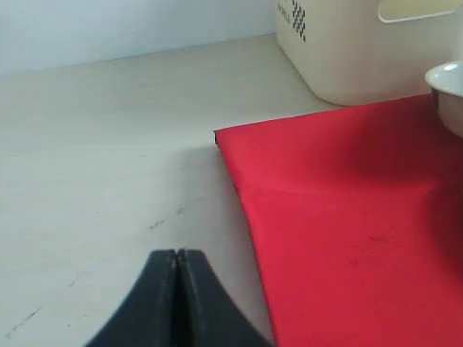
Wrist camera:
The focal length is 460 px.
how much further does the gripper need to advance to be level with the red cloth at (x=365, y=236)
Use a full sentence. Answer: For the fingertips to be even with the red cloth, the arm must advance 18.4 cm.
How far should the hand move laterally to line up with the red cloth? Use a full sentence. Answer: Laterally, the red cloth lies away from the gripper tips by 12.9 cm right.
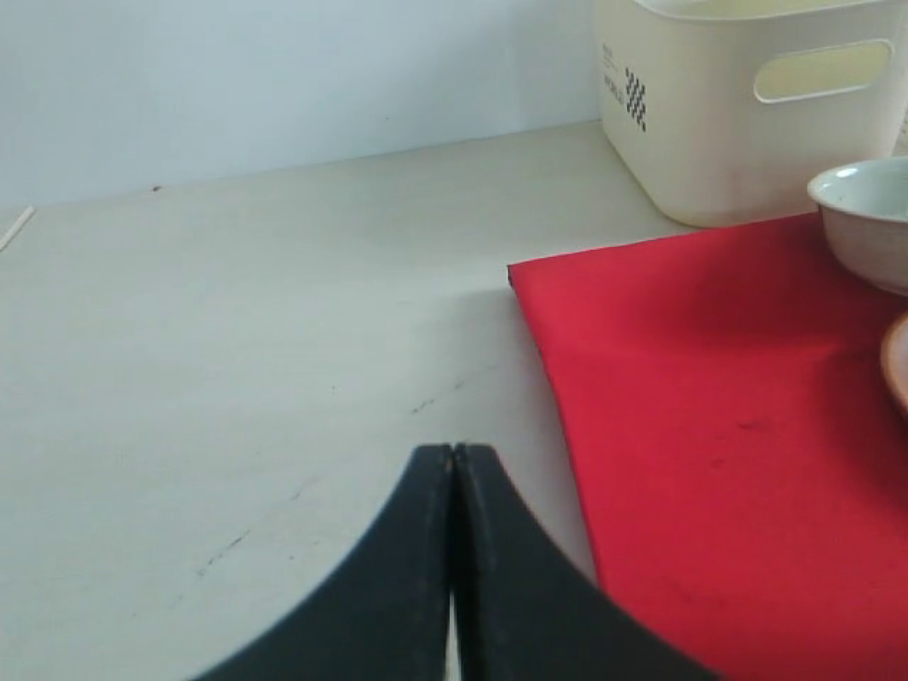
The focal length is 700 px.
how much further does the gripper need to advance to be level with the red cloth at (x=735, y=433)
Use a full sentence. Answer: For the fingertips to be even with the red cloth, the arm must advance 17.9 cm.
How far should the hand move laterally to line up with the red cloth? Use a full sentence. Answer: Laterally, the red cloth lies away from the gripper tips by 12.8 cm right.
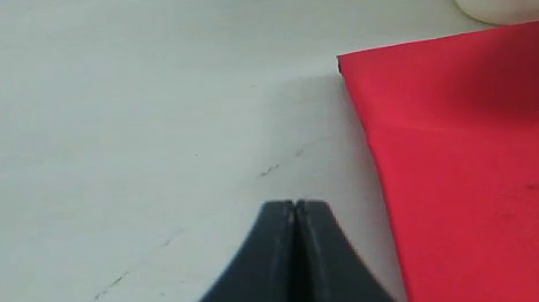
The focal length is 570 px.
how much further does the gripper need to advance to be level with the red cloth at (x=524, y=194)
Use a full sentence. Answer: For the fingertips to be even with the red cloth, the arm must advance 17.7 cm.
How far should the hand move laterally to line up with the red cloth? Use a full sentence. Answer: Laterally, the red cloth lies away from the gripper tips by 12.7 cm right.
